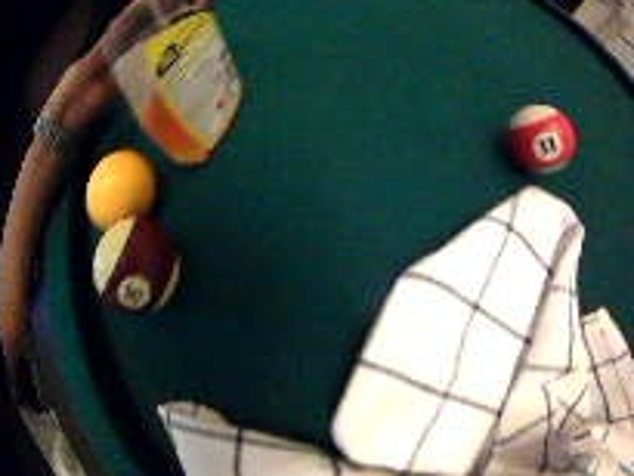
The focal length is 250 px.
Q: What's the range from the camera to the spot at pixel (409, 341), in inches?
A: 4.8 inches
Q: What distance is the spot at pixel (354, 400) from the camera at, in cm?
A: 11.8 centimetres
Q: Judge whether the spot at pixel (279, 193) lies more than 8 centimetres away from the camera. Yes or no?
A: yes
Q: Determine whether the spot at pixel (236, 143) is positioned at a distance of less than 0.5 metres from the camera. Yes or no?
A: yes
